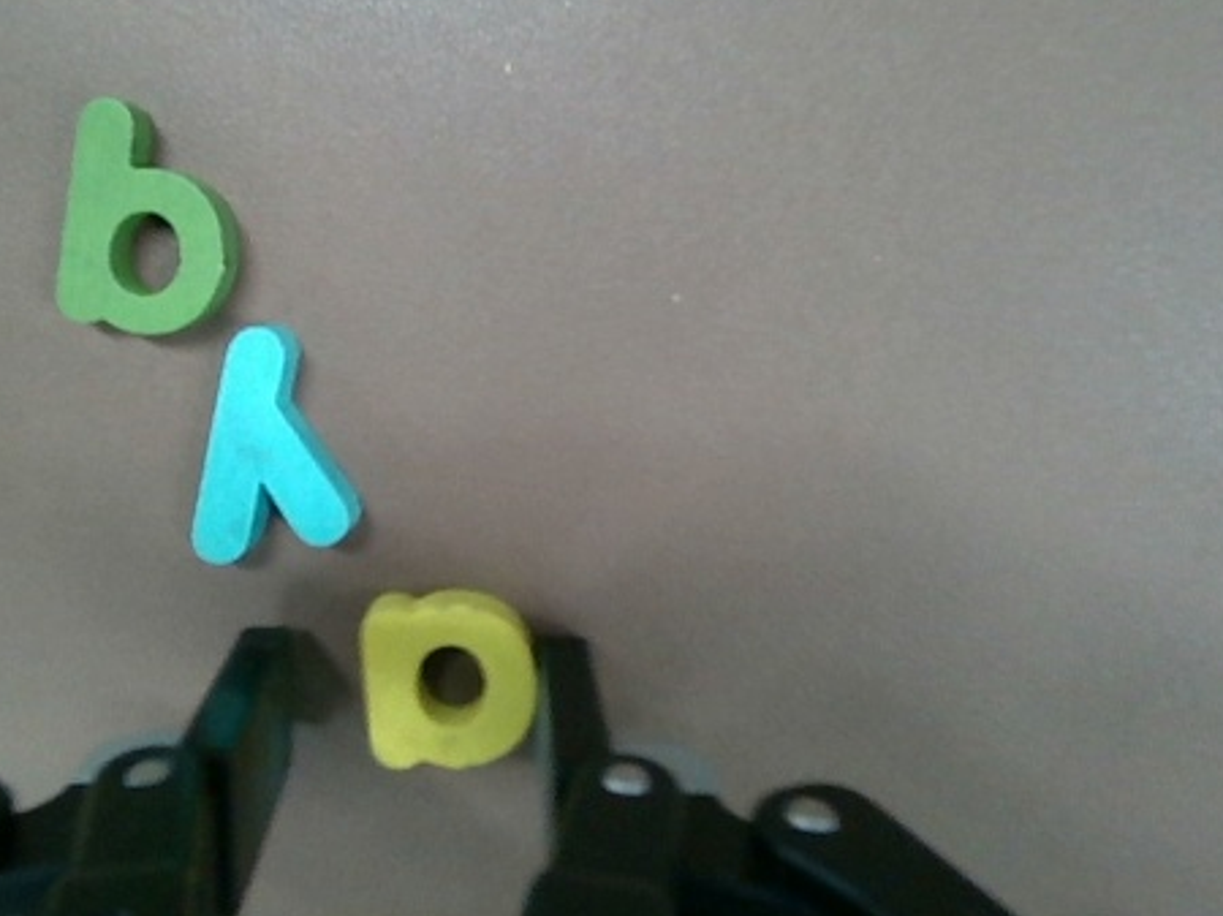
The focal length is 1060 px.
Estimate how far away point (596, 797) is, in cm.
11.4
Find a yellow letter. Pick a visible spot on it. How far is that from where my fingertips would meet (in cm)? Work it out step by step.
Where the fingertips would meet: pixel (415, 697), depth ≈ 16.4 cm
Yellow letter: pixel (414, 729), depth ≈ 15.2 cm
Forward = object depth − fingertip depth = 15.2 − 16.4 = -1.2 cm
Right of the fingertips ≈ 0.1 cm
Down from the fingertips ≈ 0.1 cm
Total distance = √(forward² + right² + down²) = √((-1.2)² + 0.1² + 0.1²) = 1.2 cm
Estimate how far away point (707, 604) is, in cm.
15.4
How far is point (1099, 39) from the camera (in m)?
0.145
